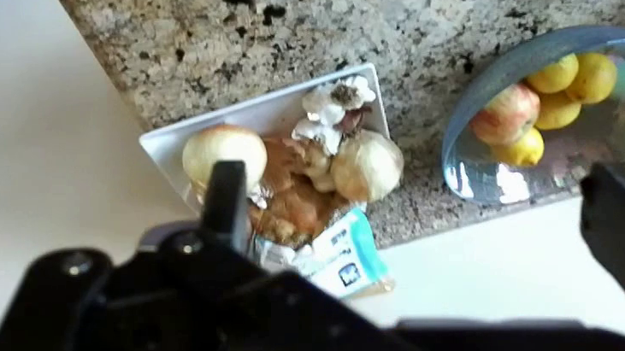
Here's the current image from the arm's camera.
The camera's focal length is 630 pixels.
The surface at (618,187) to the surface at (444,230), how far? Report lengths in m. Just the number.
0.743

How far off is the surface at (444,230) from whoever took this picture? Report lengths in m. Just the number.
0.878

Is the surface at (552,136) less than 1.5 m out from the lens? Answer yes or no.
yes

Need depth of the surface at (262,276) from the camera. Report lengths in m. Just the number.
0.101

